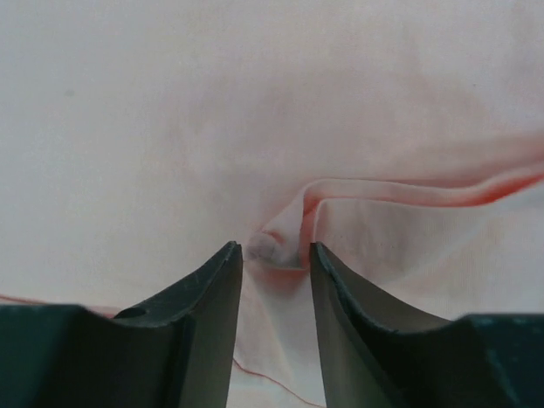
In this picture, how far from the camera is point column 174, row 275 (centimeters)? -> 18.2 centimeters
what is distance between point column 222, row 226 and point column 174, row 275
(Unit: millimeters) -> 39 millimeters
